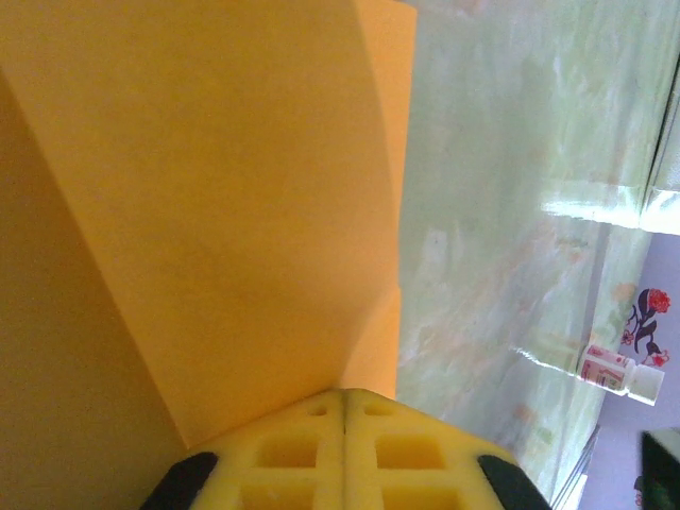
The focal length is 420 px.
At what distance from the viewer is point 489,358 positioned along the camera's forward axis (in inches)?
6.54

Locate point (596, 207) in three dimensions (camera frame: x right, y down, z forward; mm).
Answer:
(149, -27, 241)

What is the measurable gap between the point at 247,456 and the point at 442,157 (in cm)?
7.8

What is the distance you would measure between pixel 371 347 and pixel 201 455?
0.047 metres

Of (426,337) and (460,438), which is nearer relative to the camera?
(460,438)

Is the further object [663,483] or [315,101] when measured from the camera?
[663,483]

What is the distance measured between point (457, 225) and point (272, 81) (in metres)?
0.073

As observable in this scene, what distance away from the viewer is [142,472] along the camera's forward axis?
6.2 centimetres

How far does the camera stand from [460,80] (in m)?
0.101

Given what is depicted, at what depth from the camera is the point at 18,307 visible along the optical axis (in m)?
0.045

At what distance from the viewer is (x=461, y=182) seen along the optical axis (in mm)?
114

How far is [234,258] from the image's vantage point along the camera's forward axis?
0.065m

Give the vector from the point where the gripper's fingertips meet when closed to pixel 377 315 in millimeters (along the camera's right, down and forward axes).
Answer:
(8, -16, 4)

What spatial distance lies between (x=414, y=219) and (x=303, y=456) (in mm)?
58

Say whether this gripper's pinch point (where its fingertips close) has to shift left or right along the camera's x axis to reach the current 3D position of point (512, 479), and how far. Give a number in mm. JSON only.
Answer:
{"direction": "right", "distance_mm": 23}

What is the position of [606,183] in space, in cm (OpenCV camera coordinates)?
(15.7, -4.2, 24.4)

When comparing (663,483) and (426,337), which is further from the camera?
(663,483)

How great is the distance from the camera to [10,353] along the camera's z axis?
0.046m

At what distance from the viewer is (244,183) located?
0.207 ft

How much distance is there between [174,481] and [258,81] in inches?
2.27

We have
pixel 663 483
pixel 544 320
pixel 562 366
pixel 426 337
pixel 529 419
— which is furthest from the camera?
pixel 562 366

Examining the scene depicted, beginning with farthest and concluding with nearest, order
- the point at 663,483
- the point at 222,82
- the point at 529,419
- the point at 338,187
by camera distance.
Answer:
1. the point at 529,419
2. the point at 663,483
3. the point at 338,187
4. the point at 222,82

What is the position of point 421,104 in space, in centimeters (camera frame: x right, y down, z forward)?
(1.8, -3.3, 9.2)

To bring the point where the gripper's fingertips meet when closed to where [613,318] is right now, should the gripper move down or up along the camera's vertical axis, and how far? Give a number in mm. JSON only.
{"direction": "down", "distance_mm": 34}

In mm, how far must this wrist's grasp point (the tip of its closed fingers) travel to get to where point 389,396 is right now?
23

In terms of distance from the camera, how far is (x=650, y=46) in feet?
0.788

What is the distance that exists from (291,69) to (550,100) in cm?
12.0
